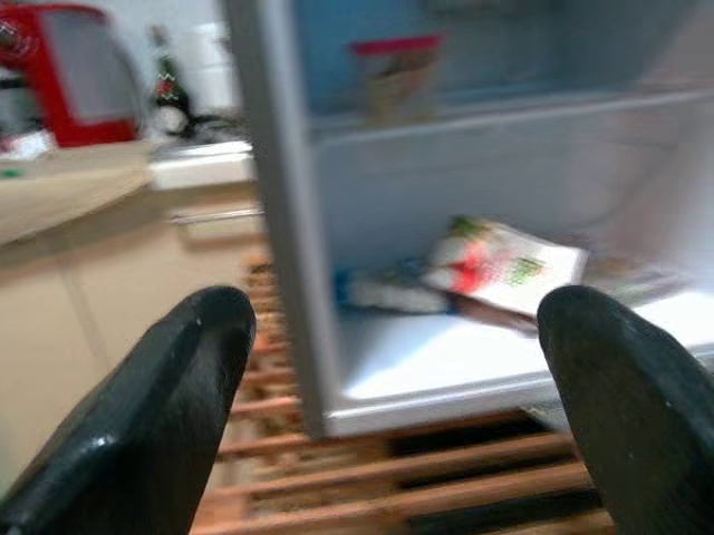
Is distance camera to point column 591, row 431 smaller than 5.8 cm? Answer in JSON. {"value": false}
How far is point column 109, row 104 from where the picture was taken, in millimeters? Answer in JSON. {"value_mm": 996}
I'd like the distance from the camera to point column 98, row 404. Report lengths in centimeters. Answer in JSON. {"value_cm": 6.1}
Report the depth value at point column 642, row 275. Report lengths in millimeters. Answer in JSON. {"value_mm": 419}
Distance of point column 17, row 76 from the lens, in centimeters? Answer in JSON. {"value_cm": 91.7}
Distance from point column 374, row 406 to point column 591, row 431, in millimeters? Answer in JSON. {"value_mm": 280}
